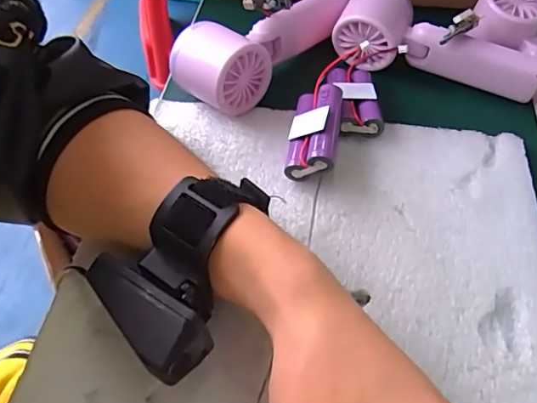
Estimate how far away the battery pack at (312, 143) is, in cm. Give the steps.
Endpoints: (322, 85), (309, 176)
True span: about 6.2 cm
Span in the image = sqrt((322 - 309)^2 + (176 - 85)^2) = 92 px
Focal length: about 490 px
Distance from the camera = focal length * true span / span in the image = 490 * 6.2 / 92 = 33.0 cm
